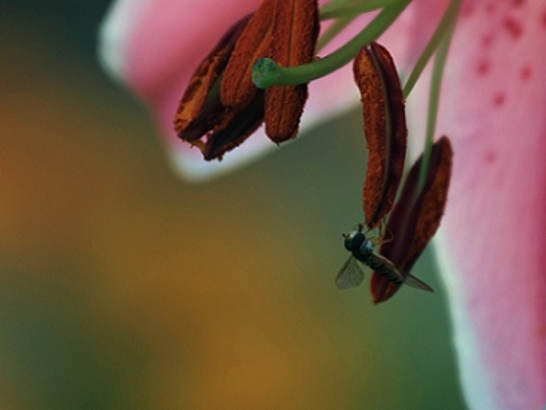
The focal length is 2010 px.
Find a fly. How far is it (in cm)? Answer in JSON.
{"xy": [373, 262], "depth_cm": 24.9}
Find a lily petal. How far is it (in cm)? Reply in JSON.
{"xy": [527, 170], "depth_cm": 26.5}
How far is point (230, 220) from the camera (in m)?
0.359
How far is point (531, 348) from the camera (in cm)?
26.0
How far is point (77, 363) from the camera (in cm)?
34.8
